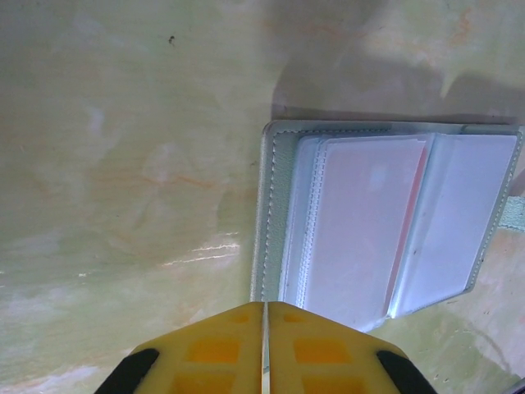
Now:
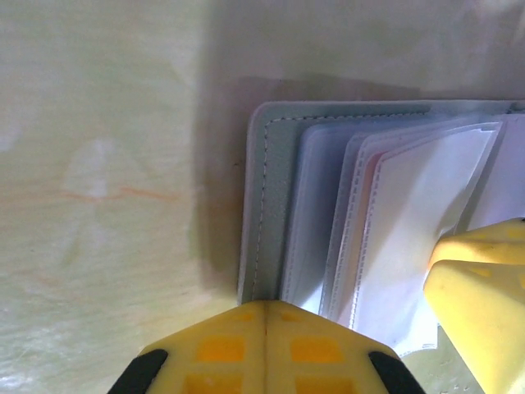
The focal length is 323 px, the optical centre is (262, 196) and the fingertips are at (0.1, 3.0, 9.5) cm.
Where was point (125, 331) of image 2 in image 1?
[169, 283]
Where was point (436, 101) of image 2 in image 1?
[396, 122]
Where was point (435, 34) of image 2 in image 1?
[397, 76]
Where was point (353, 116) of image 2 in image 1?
[333, 130]
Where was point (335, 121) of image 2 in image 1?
[320, 133]
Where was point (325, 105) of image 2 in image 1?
[313, 123]
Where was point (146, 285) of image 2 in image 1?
[186, 248]
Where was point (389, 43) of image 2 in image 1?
[362, 81]
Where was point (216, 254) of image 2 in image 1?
[237, 230]
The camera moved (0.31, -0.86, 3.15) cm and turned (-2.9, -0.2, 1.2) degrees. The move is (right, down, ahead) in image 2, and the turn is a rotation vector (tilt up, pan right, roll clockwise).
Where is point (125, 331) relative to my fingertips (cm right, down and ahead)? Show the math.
In image 1: (169, 283)
Lens distortion: small
With the camera's turn undone = (169, 283) rotated by (2.9, 0.2, -1.2) degrees = (173, 267)
Disparity in y = 267 - 331 = -64 px
Pixels from centre = 267 - 196 = 71 px
Depth = (focal length · move down - pixels from centre · move ahead) / disparity = (323 · (-0.86) - 71 · 3.15) / (-64) = (-277.78 - 223.65) / (-64) = -501.43 / (-64) = 7.8 cm
Right of the camera = (x - centre x) · depth / focal length = (125 - 262) · 7.8 / 323 = -3.3 cm
Down from the camera = (y - centre y) · depth / focal length = (331 - 196) · 7.8 / 323 = 3.3 cm
From the fingertips = (right, down, depth) - fingertips = (-3.3, 3.3, 7.8) - (0.1, 3.0, 9.5) = (-3.4, 0.3, -1.7) cm
If I closed now, would that point be between the fingertips? maybe
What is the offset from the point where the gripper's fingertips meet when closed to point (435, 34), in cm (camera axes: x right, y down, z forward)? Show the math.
In image 1: (397, 76)
Lens distortion: small
With the camera's turn undone = (397, 76) rotated by (2.9, 0.2, -1.2) degrees = (398, 54)
Disparity in x = 398 - 435 = -37 px
Pixels from centre = 398 - 262 = 136 px
Depth = (focal length · move right - pixels from centre · move ahead) / disparity = (323 · 0.31 - 136 · 3.15) / (-37) = (100.13 - 428.4) / (-37) = -328.27 / (-37) = 8.9 cm
Right of the camera = (x - centre x) · depth / focal length = (435 - 262) · 8.9 / 323 = 4.8 cm
Down from the camera = (y - centre y) · depth / focal length = (34 - 196) · 8.9 / 323 = -4.5 cm
From the fingertips = (right, down, depth) - fingertips = (4.8, -4.5, 8.9) - (0.1, 3.0, 9.5) = (4.7, -7.5, -0.6) cm
If I closed now, would that point be between the fingertips? no
